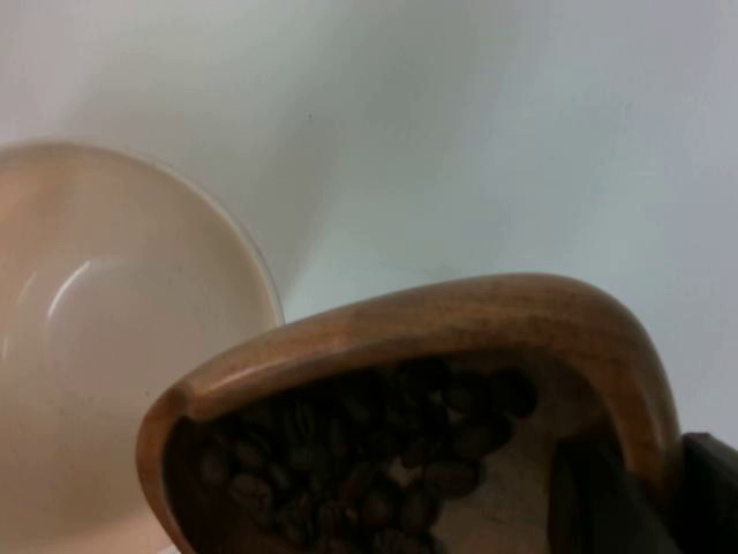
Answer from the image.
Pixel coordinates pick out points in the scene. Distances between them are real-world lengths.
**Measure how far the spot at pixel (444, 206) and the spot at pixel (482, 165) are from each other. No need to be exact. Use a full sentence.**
The spot at pixel (444, 206) and the spot at pixel (482, 165) are 2 cm apart.

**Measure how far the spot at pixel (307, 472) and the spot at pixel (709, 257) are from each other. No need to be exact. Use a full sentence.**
The spot at pixel (307, 472) and the spot at pixel (709, 257) are 20 cm apart.

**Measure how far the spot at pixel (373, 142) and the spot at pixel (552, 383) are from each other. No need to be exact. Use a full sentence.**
The spot at pixel (373, 142) and the spot at pixel (552, 383) are 18 cm apart.

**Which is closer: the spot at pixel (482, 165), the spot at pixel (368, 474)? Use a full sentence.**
Of the spot at pixel (482, 165) and the spot at pixel (368, 474), nearest the camera position is the spot at pixel (368, 474).

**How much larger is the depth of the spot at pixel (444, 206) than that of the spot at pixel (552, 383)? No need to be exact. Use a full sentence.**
With the spot at pixel (552, 383) set to zero depth, the spot at pixel (444, 206) sits at 16 cm.

